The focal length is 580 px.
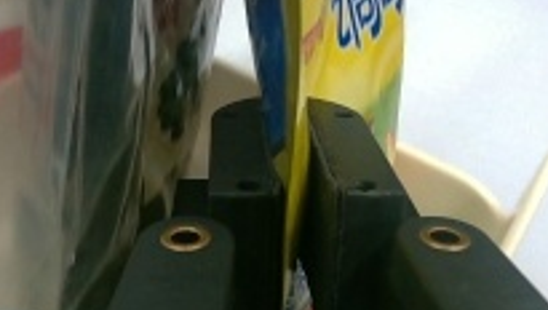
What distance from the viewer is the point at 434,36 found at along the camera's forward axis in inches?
14.66

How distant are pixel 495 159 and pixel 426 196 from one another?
0.326 ft

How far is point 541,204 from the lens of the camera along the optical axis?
0.840 ft

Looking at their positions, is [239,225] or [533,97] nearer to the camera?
[239,225]

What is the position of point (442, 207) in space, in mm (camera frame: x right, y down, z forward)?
(55, 17, 193)

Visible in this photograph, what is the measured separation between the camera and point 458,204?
18.9 cm

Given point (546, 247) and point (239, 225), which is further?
point (546, 247)

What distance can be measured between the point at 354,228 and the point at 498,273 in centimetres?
1.9

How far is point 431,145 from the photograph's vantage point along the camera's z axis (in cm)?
28.5

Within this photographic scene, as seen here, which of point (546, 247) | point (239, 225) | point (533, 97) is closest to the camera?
point (239, 225)

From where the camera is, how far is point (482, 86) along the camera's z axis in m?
0.328

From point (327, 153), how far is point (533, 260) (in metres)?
0.174

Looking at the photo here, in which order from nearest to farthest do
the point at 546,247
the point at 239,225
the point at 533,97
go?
the point at 239,225 < the point at 546,247 < the point at 533,97

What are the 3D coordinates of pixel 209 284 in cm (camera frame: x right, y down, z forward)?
(-0.8, 1.5, 6.8)

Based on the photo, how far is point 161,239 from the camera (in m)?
0.076

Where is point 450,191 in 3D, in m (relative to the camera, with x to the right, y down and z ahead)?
(0.057, 0.012, 0.191)

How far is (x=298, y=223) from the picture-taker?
0.300 feet

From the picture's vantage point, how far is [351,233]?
81 mm

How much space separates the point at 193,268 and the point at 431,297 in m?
0.028

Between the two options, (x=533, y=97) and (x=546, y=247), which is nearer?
(x=546, y=247)

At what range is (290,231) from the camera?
8.9 centimetres

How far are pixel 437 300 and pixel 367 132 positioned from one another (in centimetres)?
3.8
